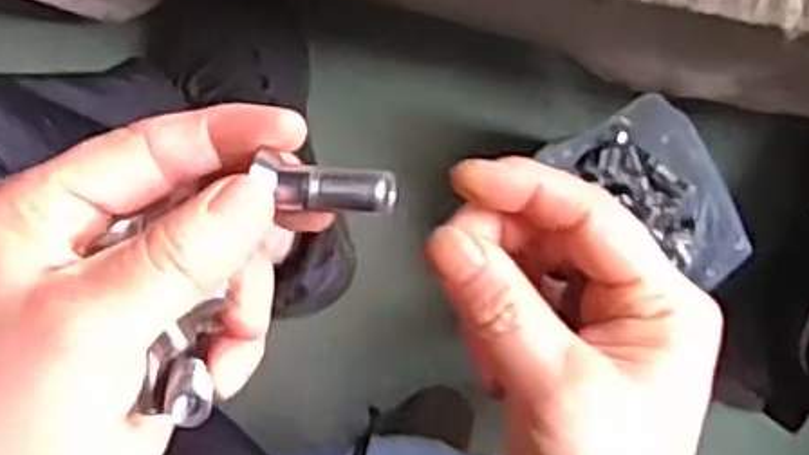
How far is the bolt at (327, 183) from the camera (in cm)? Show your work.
Edge pixels: (265, 170), (396, 186)
Actual size ≈ 3.3 cm
Size in pixels = √((396 - 265)² + (186 - 170)²) = 132 px
Focal length ≈ 1070 px
Distance = focal length · actual size / size in pixels = 1070 · 3.3 / 132 = 26.8 cm
